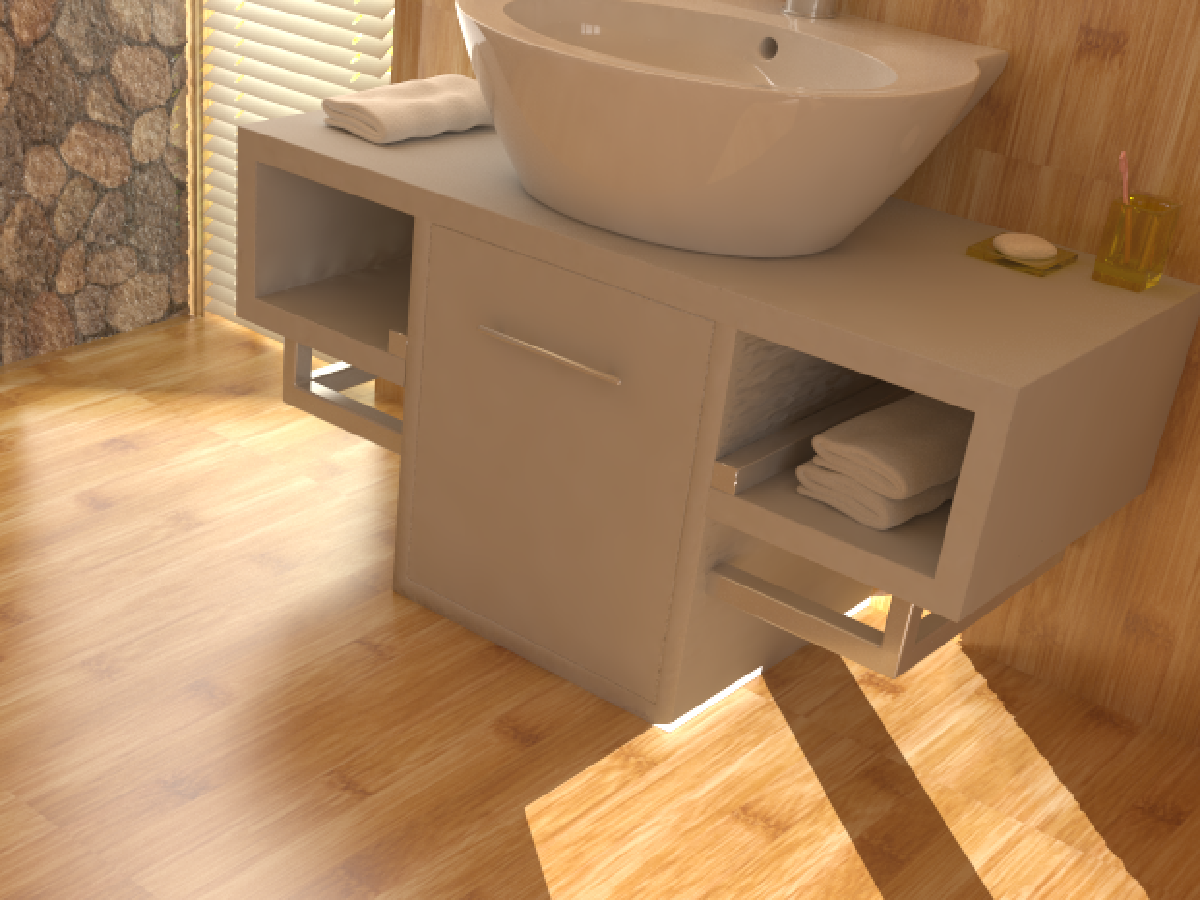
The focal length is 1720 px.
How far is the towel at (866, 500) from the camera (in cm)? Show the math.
Opposite edges: (795, 473), (953, 496)
True size: about 18.6 cm
Apparent size = sqrt((953 - 795)^2 + (496 - 473)^2) = 160 px
Distance from the camera = focal length * true size / apparent size = 1720 * 18.6 / 160 = 200.0 cm
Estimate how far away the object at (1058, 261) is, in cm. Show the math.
Opposite edges: (966, 247), (1074, 263)
True size: about 13.0 cm
Apparent size = sqrt((1074 - 966)^2 + (263 - 247)^2) = 109 px
Distance from the camera = focal length * true size / apparent size = 1720 * 13.0 / 109 = 205.1 cm
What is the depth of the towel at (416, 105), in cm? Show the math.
Opposite edges: (327, 124), (483, 96)
True size: about 21.6 cm
Apparent size = sqrt((483 - 327)^2 + (124 - 96)^2) = 158 px
Distance from the camera = focal length * true size / apparent size = 1720 * 21.6 / 158 = 235.1 cm
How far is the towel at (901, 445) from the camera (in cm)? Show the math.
Opposite edges: (834, 470), (972, 413)
True size: about 17.2 cm
Apparent size = sqrt((972 - 834)^2 + (470 - 413)^2) = 149 px
Distance from the camera = focal length * true size / apparent size = 1720 * 17.2 / 149 = 198.6 cm
